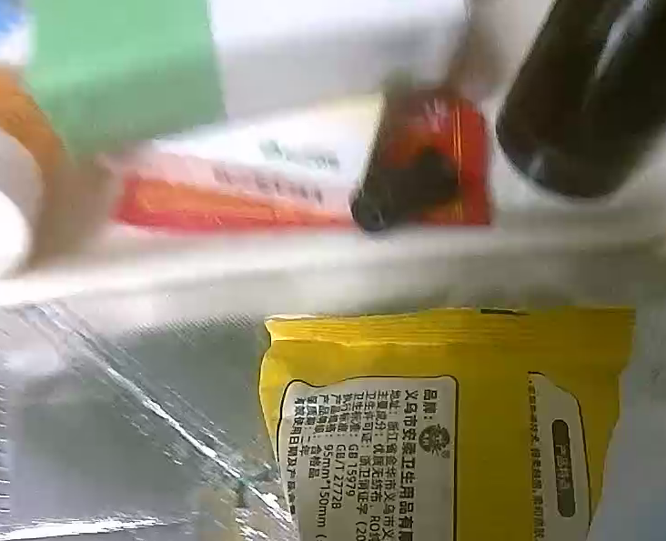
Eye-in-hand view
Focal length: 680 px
Estimate the distance between the camera and the spot at (227, 269). [inches] Return JSON.

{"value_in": 9.0}

The yellow wipes pack at (447, 445) — depth? [inches] Return JSON.

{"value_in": 4.8}

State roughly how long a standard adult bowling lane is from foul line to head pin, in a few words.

About 18 metres (60 feet)

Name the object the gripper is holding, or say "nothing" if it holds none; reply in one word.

Nothing

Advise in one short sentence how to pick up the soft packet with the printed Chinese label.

Grip it gently across its sides so the soft packaging isn't crushed or torn.

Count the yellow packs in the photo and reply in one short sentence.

There is one yellow pack.

